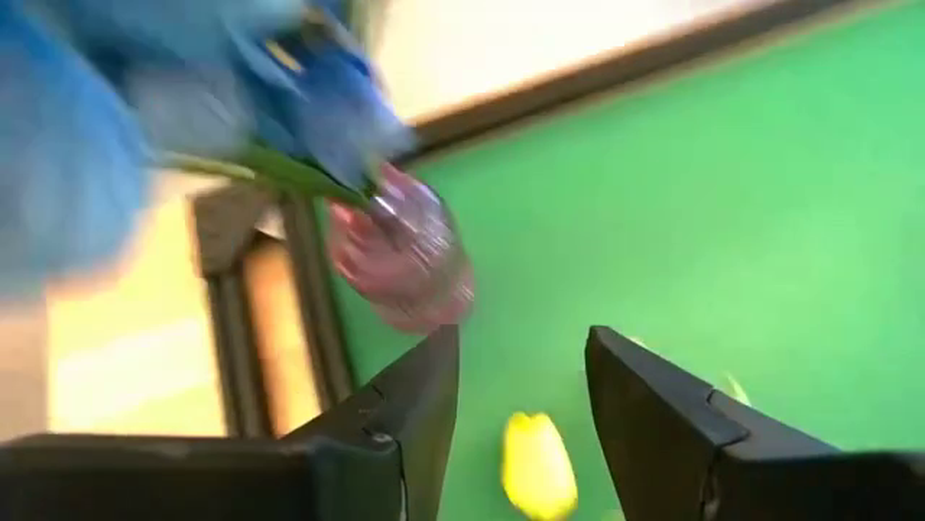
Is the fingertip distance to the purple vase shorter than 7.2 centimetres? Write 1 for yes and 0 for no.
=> 0
